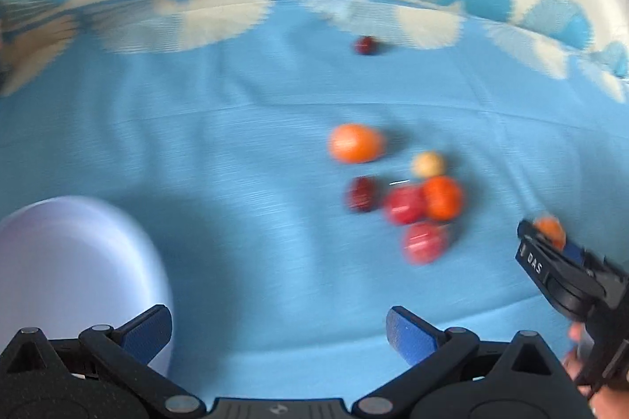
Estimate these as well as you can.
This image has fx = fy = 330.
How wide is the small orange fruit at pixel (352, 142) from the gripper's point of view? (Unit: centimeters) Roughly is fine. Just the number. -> 3
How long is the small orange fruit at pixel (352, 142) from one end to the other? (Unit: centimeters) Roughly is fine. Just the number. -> 5
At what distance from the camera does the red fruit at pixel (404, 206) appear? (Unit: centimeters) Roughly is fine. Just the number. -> 24
